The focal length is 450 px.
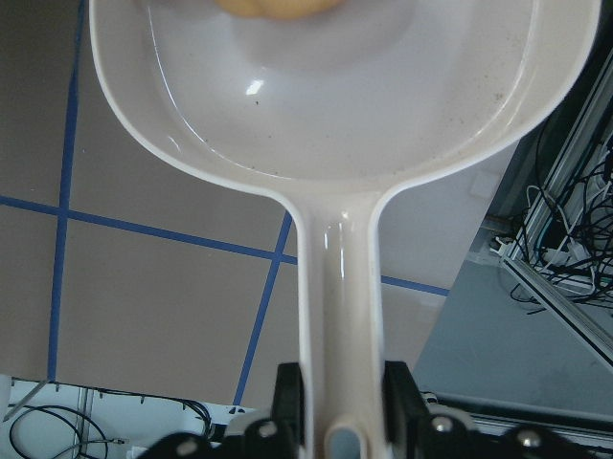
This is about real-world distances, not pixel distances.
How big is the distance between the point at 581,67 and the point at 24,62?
18.28 inches

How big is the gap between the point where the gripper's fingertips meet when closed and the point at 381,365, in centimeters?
2.3

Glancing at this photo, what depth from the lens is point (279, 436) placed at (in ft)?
0.355

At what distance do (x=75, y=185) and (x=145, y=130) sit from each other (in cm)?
33.7

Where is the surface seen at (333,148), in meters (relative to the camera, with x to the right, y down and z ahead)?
(0.012, -0.040, 0.218)

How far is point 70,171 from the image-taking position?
1.541ft

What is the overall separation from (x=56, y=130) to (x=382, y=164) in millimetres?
384

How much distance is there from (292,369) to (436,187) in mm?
405

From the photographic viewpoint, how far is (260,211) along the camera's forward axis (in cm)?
51.0

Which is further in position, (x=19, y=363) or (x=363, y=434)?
(x=19, y=363)

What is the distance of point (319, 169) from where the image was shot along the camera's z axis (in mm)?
215

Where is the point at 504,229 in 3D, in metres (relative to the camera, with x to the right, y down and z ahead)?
(0.515, -0.001, 1.171)

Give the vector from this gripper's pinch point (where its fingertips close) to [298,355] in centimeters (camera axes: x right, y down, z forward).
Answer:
(-2.5, 11.2, 43.9)

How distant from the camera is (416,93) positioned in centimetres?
21.9

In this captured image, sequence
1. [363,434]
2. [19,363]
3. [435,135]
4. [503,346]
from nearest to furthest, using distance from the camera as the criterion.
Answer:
[363,434]
[435,135]
[19,363]
[503,346]

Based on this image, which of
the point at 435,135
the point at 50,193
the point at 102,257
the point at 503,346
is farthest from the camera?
the point at 503,346

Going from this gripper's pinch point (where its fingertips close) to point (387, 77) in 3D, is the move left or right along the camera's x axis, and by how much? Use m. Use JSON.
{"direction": "right", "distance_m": 0.028}

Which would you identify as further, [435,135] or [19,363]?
[19,363]

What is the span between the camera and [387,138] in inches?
8.54

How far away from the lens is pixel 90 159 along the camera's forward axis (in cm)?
46.7

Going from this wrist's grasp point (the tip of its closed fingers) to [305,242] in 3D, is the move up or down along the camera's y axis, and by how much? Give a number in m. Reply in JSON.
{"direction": "up", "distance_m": 0.053}

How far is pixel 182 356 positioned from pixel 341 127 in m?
0.457

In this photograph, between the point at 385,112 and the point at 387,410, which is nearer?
the point at 387,410

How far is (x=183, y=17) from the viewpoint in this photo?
0.725 feet

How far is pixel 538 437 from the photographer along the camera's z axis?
10.2 centimetres

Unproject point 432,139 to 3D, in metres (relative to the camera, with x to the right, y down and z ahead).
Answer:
(0.059, -0.043, 0.212)

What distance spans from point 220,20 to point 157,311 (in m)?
0.412
